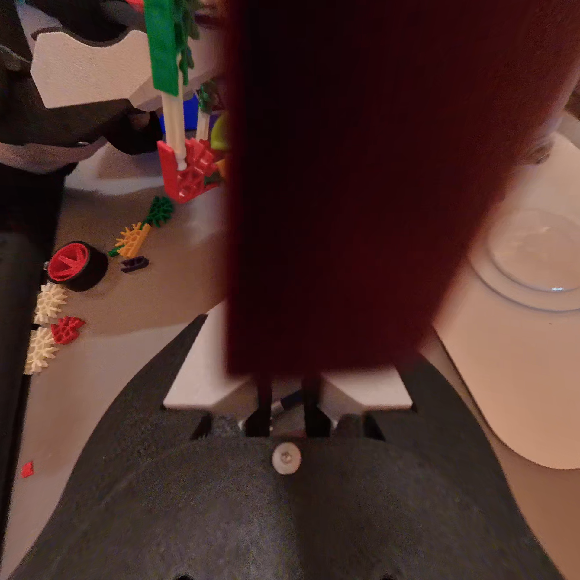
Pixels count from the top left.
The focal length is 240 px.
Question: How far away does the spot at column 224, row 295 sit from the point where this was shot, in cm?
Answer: Looks like 19.9 centimeters.

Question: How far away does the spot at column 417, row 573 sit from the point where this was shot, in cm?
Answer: Looks like 3.7 centimeters.

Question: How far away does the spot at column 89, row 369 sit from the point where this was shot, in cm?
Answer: Looks like 19.4 centimeters.

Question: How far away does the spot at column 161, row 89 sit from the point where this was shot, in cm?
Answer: Looks like 6.9 centimeters.

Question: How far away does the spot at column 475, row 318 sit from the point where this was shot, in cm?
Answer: Looks like 16.0 centimeters.

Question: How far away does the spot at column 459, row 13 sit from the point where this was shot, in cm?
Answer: Looks like 2.8 centimeters.

